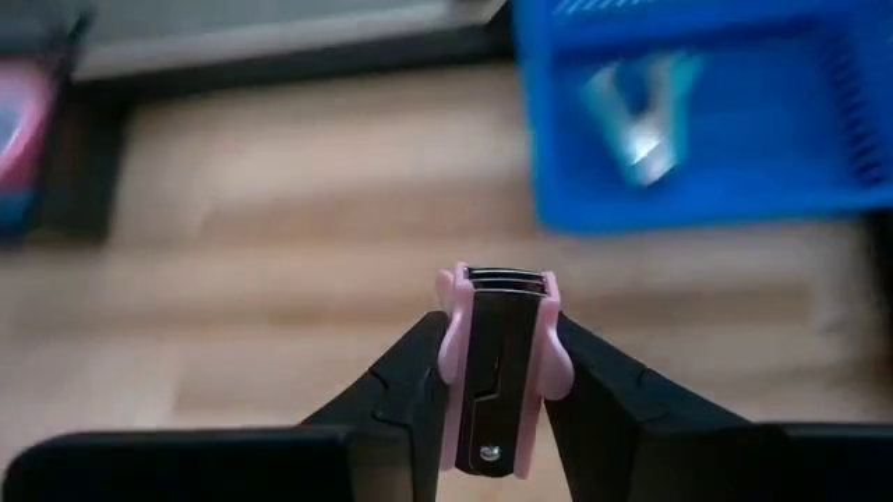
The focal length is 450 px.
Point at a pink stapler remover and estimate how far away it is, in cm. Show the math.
Location: (504, 361)
Endpoints: (502, 268), (508, 473)
Apparent size = √((508 - 502)² + (473 - 268)²) = 205 px
Actual size ≈ 4.3 cm
Depth = focal length × actual size / apparent size = 450 × 4.3 / 205 = 9.4 cm
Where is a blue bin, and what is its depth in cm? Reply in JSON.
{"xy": [789, 159], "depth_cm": 20.5}
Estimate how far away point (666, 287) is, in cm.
20.6
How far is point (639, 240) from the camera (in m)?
0.213
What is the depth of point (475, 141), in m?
0.240
